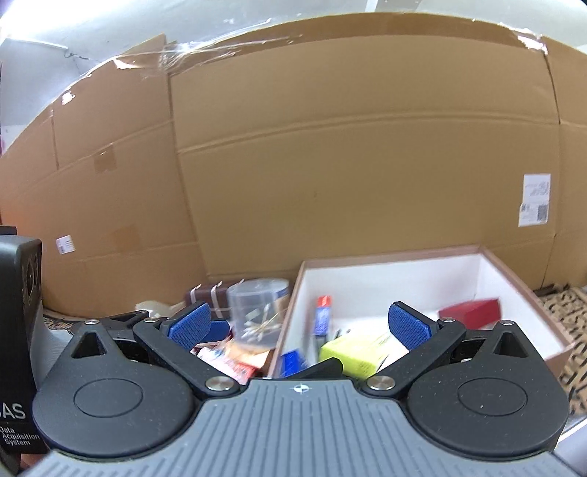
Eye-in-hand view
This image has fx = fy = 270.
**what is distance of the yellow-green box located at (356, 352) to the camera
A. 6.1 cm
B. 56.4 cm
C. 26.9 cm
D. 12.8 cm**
C.

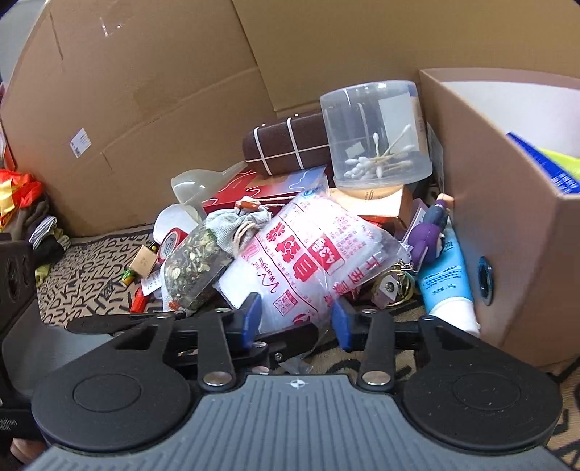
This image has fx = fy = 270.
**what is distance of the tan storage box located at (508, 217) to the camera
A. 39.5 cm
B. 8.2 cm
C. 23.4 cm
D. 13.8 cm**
B.

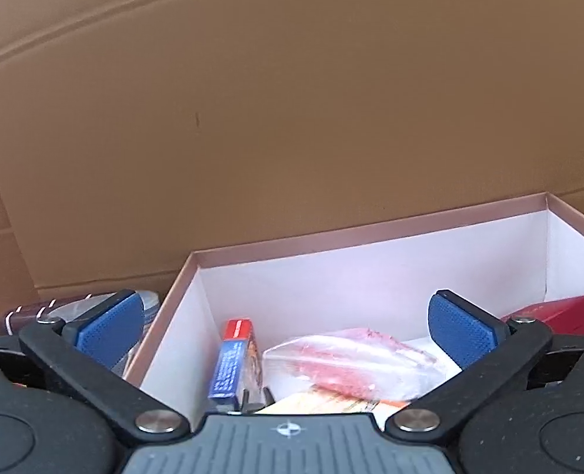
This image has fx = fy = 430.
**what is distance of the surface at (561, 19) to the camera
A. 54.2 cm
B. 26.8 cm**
B.

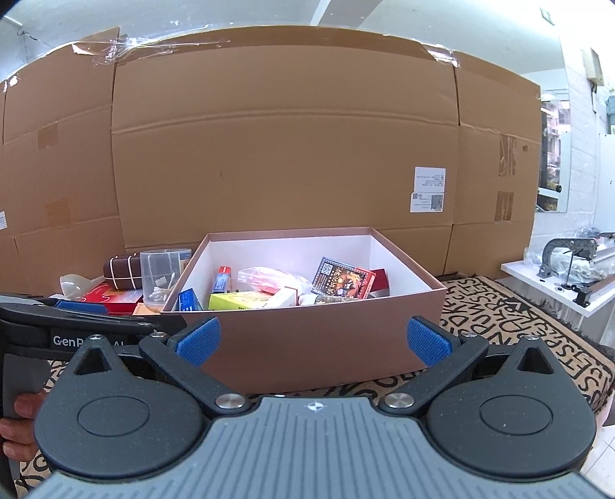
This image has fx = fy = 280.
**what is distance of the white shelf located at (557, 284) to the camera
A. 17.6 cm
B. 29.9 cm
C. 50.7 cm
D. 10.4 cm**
C.

